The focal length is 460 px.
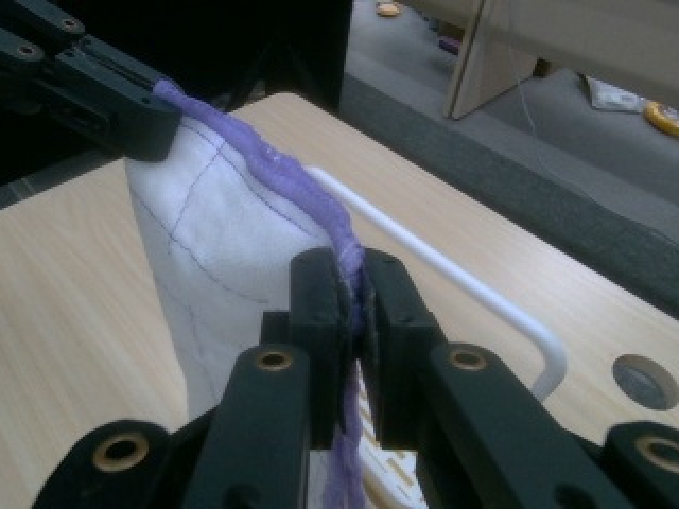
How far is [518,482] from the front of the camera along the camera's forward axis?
5.0 cm

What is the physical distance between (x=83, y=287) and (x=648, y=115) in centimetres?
211.2

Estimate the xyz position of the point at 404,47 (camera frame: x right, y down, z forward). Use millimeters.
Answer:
(299, -974, 2199)

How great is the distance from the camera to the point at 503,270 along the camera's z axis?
1.528 feet

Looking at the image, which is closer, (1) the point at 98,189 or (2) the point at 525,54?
(1) the point at 98,189

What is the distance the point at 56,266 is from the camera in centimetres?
42.0

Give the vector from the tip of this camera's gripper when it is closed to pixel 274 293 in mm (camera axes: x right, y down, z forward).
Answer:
(-16, 4, 6)

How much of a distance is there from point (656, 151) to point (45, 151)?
205.2 centimetres

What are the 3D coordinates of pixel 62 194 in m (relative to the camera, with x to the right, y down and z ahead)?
(-0.308, -0.067, 0.486)

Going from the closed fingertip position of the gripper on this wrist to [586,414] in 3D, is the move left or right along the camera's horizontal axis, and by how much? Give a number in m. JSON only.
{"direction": "right", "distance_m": 0.191}

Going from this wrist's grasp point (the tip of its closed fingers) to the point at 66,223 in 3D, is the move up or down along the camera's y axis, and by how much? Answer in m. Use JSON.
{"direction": "up", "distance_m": 0.039}

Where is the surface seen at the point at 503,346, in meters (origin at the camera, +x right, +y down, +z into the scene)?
(0.139, 0.079, 0.406)

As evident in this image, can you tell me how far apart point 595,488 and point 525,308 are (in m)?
0.413

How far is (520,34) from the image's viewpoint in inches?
59.46

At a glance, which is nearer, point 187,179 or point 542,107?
point 187,179

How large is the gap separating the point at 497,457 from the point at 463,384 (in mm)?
13

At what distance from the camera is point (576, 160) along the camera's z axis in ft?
5.544

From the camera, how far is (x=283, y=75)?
1556 millimetres

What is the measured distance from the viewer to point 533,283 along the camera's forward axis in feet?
1.506

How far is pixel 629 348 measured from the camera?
41.7cm

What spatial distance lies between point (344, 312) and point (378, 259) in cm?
1.6

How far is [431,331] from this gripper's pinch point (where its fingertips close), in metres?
0.039

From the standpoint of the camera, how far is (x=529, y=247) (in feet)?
1.612

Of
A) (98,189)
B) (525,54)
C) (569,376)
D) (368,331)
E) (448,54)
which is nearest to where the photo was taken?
(368,331)

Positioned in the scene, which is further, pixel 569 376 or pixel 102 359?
pixel 569 376

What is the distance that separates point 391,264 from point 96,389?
0.334 m

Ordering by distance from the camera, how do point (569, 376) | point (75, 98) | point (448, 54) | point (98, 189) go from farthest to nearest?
point (448, 54)
point (98, 189)
point (569, 376)
point (75, 98)
